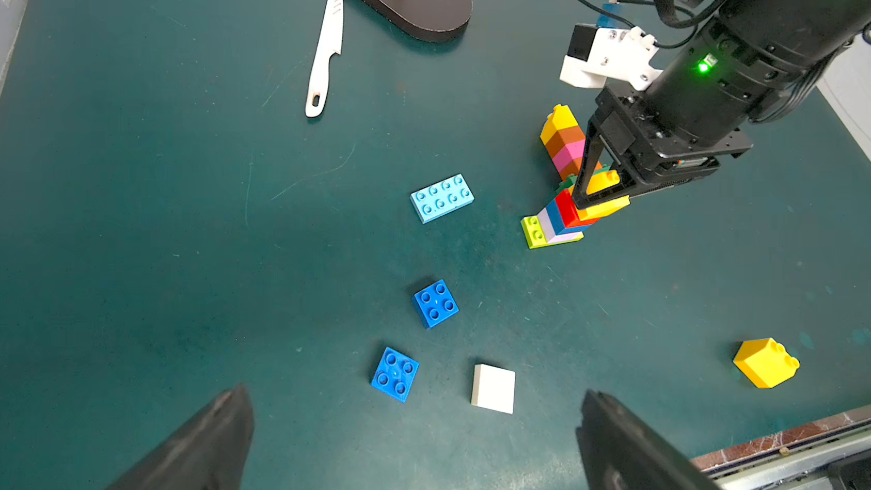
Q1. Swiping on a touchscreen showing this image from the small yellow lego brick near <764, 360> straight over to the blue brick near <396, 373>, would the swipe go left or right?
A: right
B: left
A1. B

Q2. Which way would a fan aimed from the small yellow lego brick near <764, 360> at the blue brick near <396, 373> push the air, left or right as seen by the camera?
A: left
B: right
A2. A

